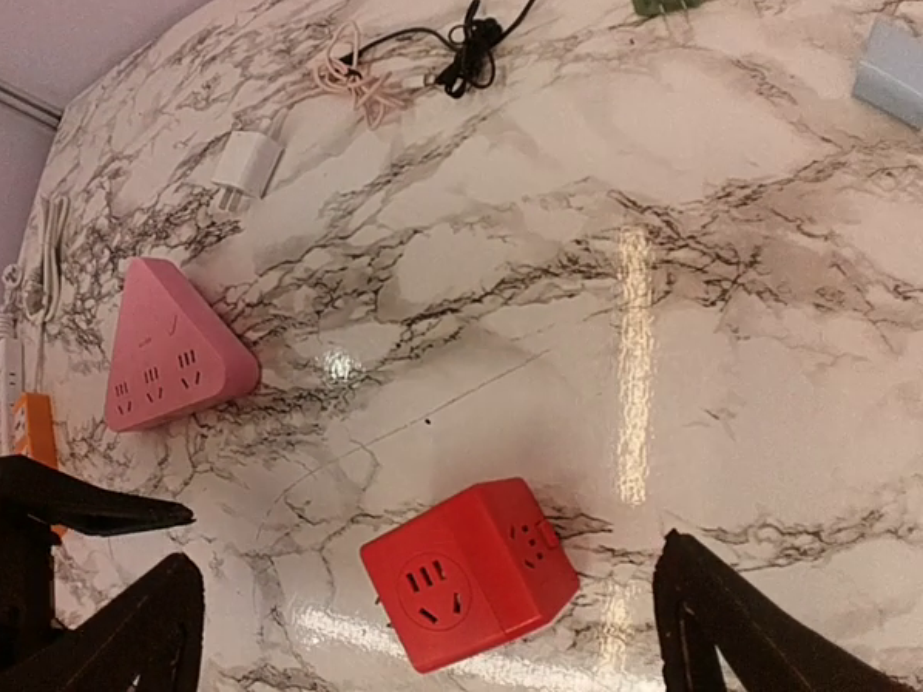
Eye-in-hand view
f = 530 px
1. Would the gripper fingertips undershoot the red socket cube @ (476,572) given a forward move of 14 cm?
no
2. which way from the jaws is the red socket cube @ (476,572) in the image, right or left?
right
